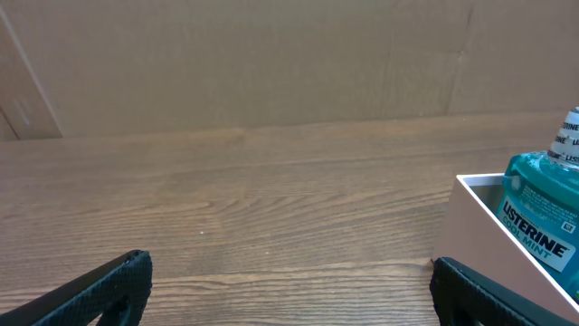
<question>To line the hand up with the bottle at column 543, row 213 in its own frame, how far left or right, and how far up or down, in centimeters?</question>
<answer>You'd move 17.0 cm right and 4.3 cm down.</answer>
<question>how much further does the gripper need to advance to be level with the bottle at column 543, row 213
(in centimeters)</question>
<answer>About 9.0 cm along the axis.</answer>
